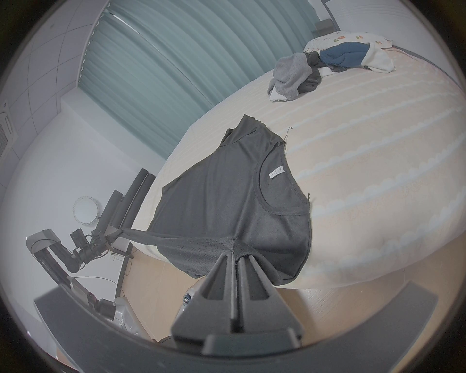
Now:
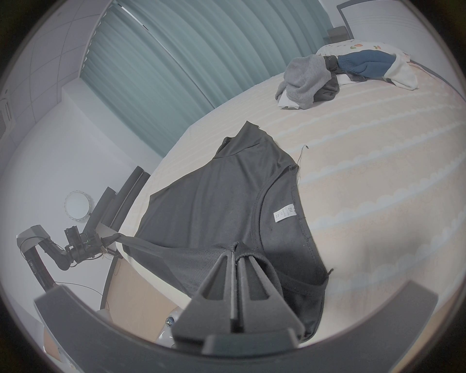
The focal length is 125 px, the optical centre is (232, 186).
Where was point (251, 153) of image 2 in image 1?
[250, 138]
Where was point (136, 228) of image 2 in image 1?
[151, 217]
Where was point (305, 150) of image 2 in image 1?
[290, 130]
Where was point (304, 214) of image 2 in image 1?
[290, 171]
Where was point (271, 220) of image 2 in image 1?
[267, 178]
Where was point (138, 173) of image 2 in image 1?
[144, 175]
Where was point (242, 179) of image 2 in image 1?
[244, 157]
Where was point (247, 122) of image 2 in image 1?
[244, 115]
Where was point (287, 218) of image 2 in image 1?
[279, 175]
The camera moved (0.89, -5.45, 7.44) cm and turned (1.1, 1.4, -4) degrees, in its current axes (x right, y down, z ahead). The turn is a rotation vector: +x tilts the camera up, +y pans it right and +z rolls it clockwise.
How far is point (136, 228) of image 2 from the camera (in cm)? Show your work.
In image 1: (151, 217)
Lens distortion: too large to triangulate
Depth by eye: about 47.4 cm
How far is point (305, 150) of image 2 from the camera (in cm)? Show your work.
In image 1: (290, 130)
Lens distortion: too large to triangulate
Depth by eye: about 21.4 cm
